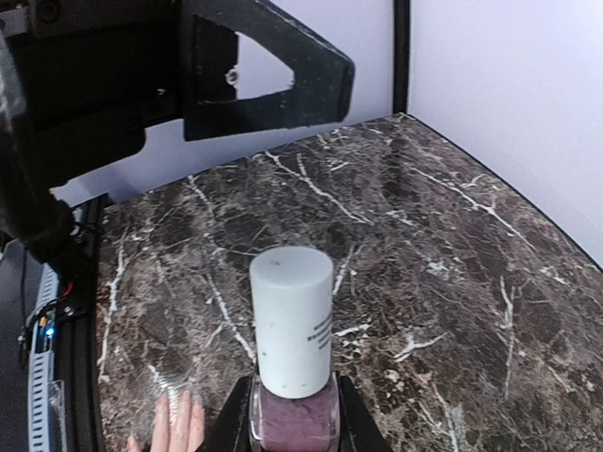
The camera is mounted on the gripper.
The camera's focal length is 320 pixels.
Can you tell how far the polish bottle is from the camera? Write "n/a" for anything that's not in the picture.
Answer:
6 cm.
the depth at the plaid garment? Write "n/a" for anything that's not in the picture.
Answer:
n/a
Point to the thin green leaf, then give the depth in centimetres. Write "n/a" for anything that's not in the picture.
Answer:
n/a
